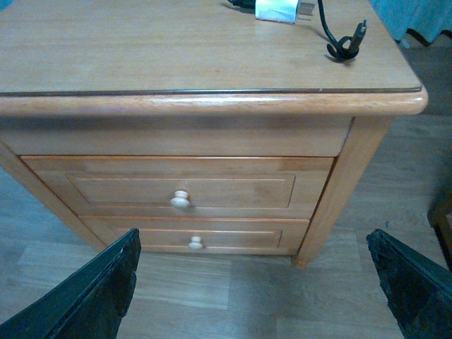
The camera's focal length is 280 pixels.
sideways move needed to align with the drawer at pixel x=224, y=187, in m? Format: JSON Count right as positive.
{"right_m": -0.011}
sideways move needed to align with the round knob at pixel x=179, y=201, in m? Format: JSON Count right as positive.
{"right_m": -0.068}
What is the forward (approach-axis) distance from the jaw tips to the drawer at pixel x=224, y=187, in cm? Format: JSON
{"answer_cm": 23.0}
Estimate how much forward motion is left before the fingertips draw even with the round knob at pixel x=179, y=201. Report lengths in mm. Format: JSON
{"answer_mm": 218}
